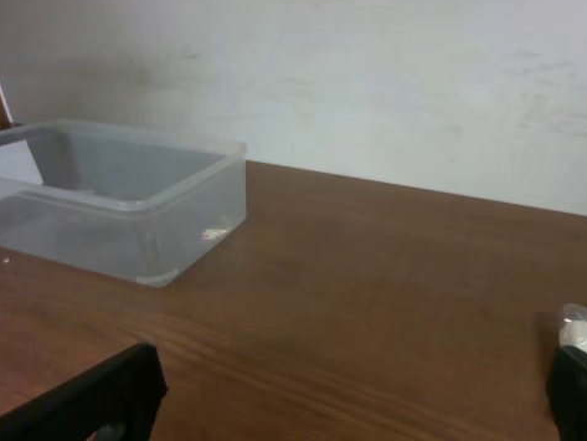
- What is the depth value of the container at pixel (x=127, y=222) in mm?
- Roughly 360 millimeters
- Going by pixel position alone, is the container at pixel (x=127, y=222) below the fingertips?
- No
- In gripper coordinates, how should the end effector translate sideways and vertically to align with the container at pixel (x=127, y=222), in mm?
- 203 millimeters to the left, then 84 millimeters down
